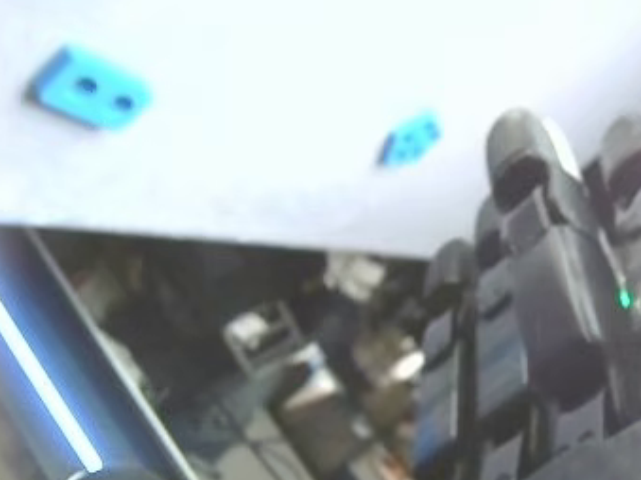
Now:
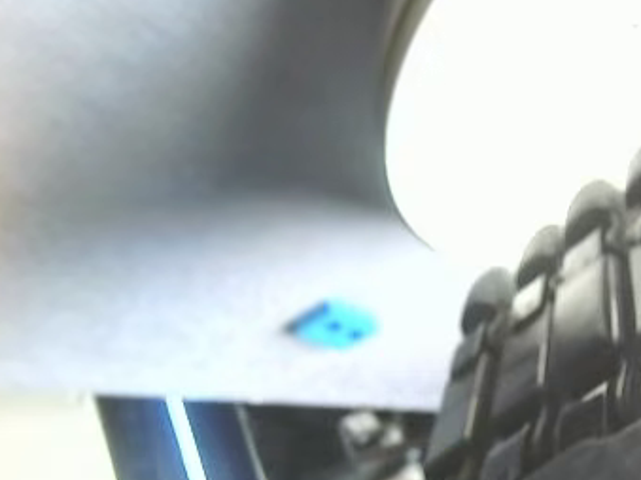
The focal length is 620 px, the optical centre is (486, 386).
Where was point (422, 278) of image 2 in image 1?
[185, 17]
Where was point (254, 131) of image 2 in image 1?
out of view
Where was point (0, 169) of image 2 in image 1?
out of view
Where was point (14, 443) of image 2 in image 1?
out of view
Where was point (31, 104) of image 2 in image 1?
out of view
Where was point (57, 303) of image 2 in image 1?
out of view
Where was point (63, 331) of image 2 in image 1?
out of view
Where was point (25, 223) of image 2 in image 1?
out of view
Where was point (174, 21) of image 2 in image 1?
out of view
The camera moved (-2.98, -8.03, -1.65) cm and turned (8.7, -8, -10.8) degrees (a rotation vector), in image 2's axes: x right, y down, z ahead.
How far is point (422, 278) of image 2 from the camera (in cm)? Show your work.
Match in image 1: (185, 17)
Lens distortion: small
Corrected for the turn = (185, 17) rotated by (-8.7, 8, 10.8) degrees = (359, 113)
Disparity in y = 113 - 278 = -165 px
Pixels from centre = 113 - 386 = -273 px
Depth = (focal length * move down - pixels from centre * move ahead) / disparity = (620 * (-8.03) - (-273) * (-1.65)) / (-165) = (-4978.6 - 450.45) / (-165) = -5429.05 / (-165) = 32.9 cm
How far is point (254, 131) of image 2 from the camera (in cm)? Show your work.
Match in image 1: out of view, so can't triangulate
Depth by eye: about 19.3 cm
